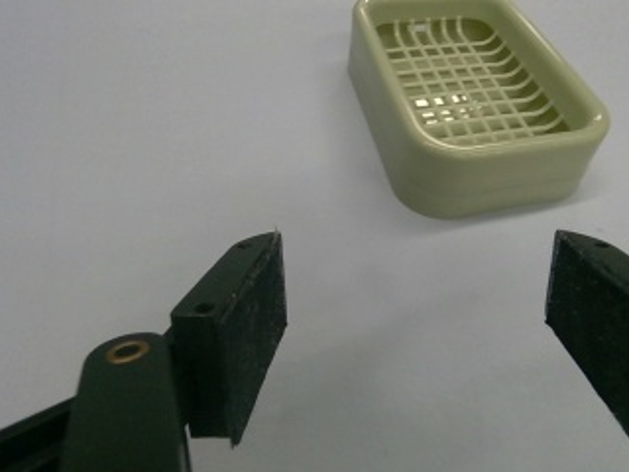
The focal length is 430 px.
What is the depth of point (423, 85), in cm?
19.7
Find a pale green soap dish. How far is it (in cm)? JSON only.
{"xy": [488, 117], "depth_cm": 18.5}
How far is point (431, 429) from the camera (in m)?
0.13
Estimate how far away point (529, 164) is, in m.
0.16
